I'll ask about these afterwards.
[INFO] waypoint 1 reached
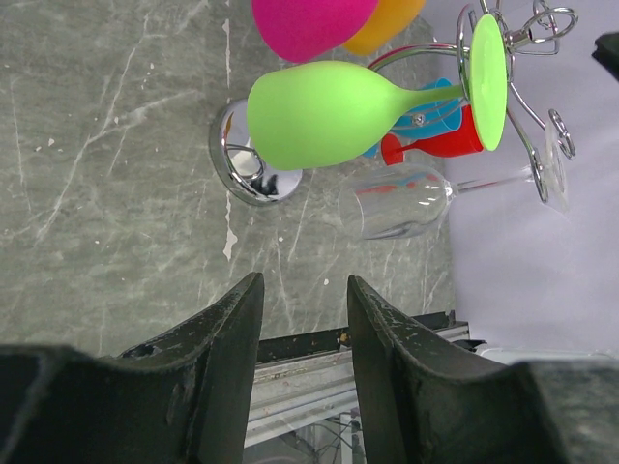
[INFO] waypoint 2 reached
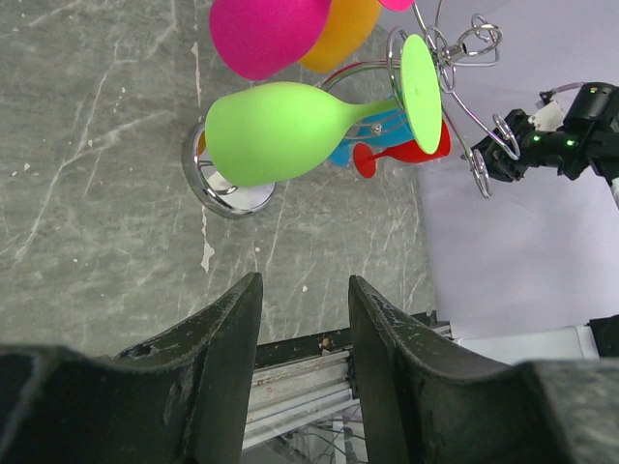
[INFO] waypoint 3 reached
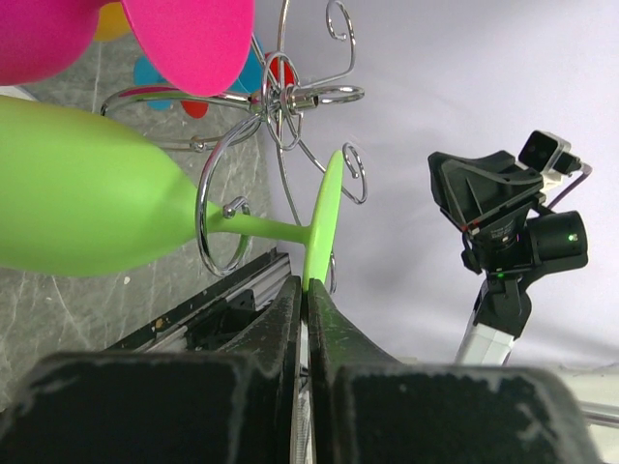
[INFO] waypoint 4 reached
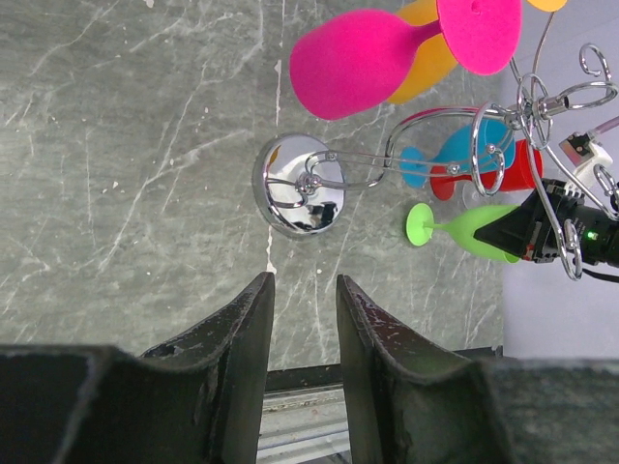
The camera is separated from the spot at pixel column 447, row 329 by 0.709 m.
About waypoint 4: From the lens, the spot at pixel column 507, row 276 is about 0.856 m away.
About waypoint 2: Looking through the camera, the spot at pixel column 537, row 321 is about 0.773 m away.
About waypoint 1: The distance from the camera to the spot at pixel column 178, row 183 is 0.432 m.
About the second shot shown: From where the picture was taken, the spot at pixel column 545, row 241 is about 0.770 m away.
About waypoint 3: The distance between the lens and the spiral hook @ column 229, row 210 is 0.161 m.
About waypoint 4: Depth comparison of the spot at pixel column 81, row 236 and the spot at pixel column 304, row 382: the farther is the spot at pixel column 304, row 382.
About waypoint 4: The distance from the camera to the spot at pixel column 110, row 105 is 0.404 m.
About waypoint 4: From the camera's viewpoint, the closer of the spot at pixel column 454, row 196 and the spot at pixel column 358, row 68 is the spot at pixel column 358, row 68.
